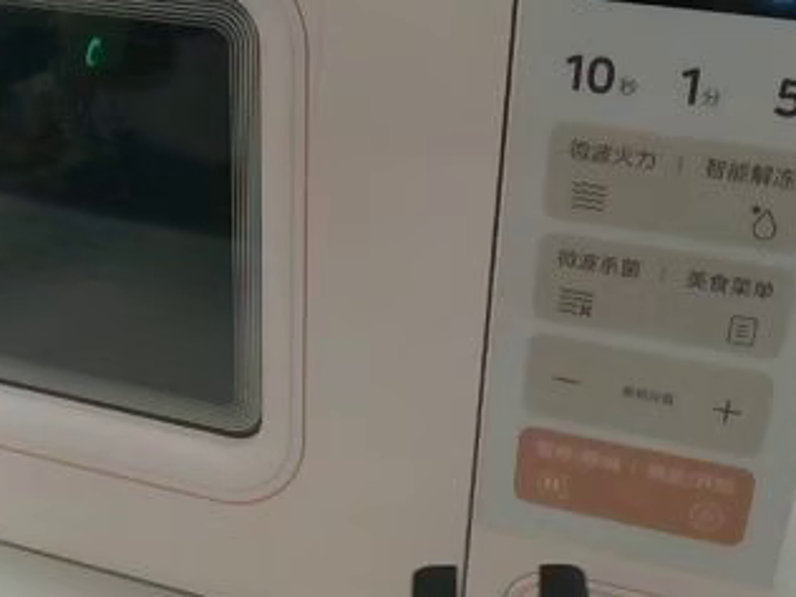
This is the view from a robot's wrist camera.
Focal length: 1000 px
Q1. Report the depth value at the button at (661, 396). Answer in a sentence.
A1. In camera coordinates, the button at (661, 396) has a depth of 23.9 centimetres.

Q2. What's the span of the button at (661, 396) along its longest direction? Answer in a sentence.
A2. Tip to tip, the button at (661, 396) measures about 5.7 centimetres.

